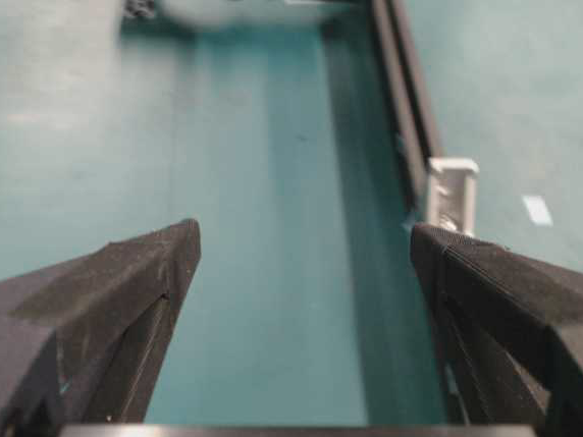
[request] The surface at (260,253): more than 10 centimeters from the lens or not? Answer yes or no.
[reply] Yes.
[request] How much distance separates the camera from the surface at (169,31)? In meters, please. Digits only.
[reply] 0.423
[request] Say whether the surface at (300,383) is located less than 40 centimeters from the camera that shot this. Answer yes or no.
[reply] Yes.
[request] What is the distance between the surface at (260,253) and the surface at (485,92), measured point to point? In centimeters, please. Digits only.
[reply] 19.3
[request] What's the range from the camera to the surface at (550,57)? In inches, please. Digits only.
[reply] 17.2
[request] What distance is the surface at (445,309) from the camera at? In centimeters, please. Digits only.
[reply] 14.5
